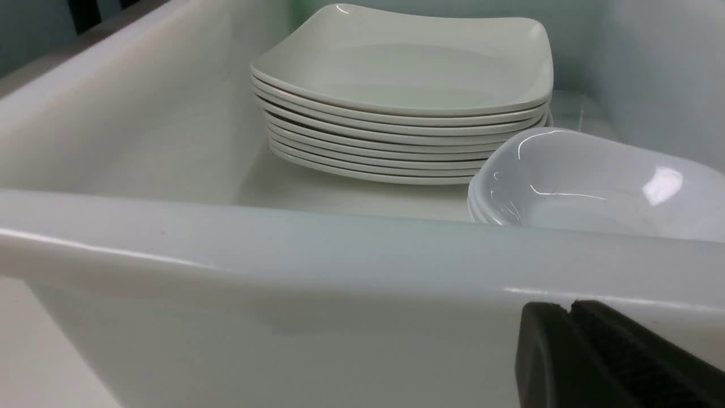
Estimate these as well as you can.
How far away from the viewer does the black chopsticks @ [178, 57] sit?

Not found

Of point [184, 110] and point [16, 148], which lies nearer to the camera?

Point [16, 148]

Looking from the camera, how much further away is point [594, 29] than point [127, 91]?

About 10.7 inches

